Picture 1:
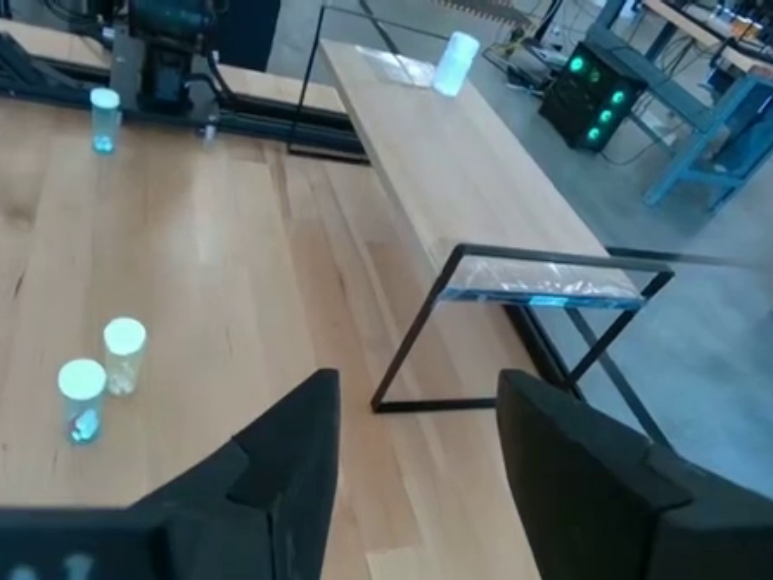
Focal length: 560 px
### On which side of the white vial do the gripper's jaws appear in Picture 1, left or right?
right

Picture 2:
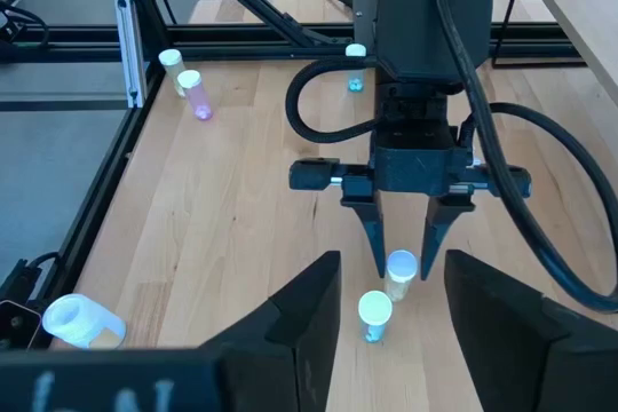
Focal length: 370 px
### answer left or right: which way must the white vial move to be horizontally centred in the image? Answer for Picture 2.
right

